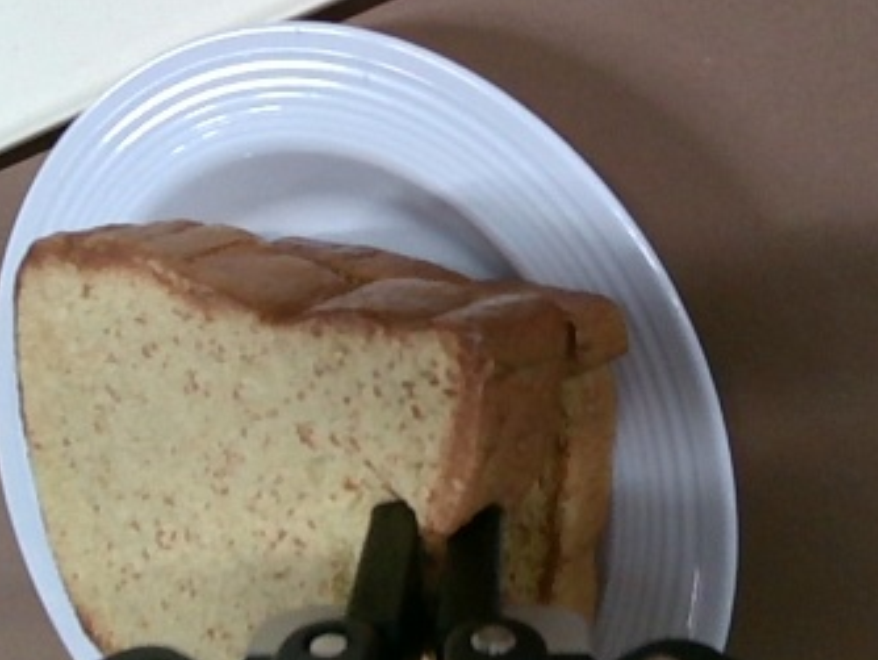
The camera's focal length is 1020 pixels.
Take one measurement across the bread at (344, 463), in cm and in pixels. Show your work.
Real size ≈ 11.3 cm
Opposite edges: (26, 432), (609, 489)
Size in the image = sqrt((609 - 26)^2 + (489 - 432)^2) = 586 px
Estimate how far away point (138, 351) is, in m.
0.176
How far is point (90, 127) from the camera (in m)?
0.274
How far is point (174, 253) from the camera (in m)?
0.181
